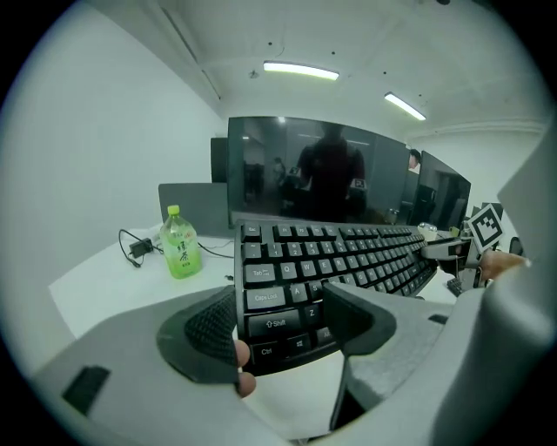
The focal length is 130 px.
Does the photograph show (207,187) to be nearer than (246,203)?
No

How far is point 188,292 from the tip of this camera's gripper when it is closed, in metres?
0.328

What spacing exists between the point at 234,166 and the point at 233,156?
0.032m

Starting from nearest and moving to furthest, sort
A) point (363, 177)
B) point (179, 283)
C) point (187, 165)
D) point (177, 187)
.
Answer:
point (179, 283) → point (363, 177) → point (177, 187) → point (187, 165)

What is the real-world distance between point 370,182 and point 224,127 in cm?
362.5

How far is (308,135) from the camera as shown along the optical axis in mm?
333

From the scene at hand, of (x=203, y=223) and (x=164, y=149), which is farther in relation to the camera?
(x=164, y=149)

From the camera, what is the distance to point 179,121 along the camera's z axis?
128.5cm

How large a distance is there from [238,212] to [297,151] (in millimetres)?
270

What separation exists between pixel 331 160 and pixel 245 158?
0.832ft

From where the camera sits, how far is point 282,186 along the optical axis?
39.1 cm

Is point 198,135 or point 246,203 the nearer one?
point 246,203

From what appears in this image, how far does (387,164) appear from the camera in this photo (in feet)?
1.103

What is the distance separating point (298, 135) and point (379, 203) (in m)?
0.349

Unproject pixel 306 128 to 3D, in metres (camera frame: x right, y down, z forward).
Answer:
(0.079, -0.267, 0.327)

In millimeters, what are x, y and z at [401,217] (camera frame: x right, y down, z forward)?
(469, -16, 394)

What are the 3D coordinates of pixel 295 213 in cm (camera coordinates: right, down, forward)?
(5.3, -2.5, 42.3)

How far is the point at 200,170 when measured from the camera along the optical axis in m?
2.068

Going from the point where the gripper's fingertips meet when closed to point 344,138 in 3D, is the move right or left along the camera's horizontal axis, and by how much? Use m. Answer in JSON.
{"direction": "right", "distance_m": 0.184}

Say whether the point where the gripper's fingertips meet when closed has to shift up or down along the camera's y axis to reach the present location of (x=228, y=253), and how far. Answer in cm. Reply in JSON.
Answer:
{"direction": "down", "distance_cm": 7.2}

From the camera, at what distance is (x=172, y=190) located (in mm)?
496

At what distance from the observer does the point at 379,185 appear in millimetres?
365

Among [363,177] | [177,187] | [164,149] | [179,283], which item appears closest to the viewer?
[179,283]

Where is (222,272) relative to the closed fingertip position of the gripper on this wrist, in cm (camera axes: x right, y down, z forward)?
(-18.6, 10.7, 26.9)

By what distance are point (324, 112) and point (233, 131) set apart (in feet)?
11.690

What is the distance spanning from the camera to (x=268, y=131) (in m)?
0.336

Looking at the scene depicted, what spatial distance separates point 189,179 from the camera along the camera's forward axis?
175.4 cm
